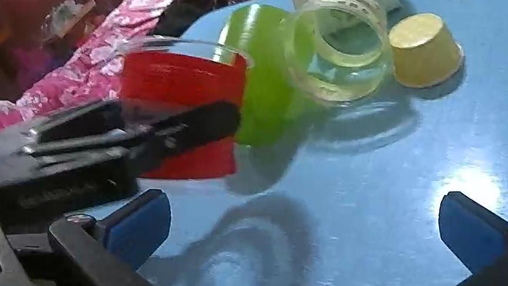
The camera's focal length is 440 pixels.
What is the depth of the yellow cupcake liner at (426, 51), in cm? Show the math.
Physical size ~ 4.8 cm
Opposite edges: (420, 13), (432, 86)
Apparent size = sqrt((432 - 420)**2 + (86 - 13)**2) = 74 px
Depth = focal length * physical size / apparent size = 440 * 4.8 / 74 = 28.5 cm
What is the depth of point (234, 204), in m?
0.28
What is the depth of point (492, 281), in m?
0.07
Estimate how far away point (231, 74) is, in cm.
21.9
